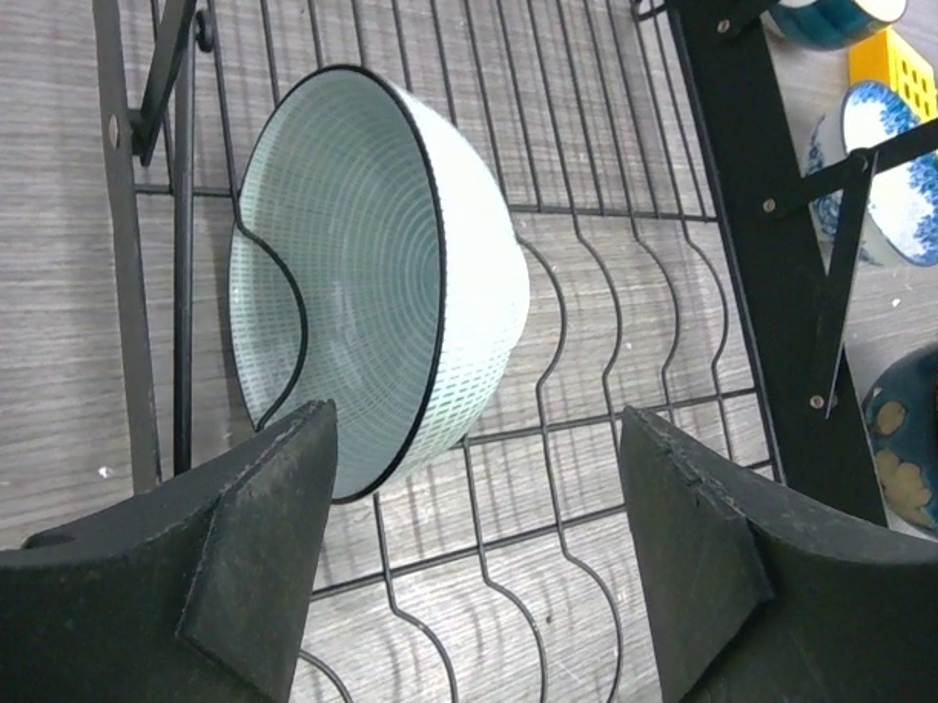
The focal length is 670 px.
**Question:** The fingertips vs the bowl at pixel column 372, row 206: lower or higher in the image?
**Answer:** Lower.

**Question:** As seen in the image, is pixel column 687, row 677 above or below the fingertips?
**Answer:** Below.

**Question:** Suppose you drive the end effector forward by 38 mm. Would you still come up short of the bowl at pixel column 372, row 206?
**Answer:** Yep.

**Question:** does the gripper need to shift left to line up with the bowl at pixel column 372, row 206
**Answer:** Yep.

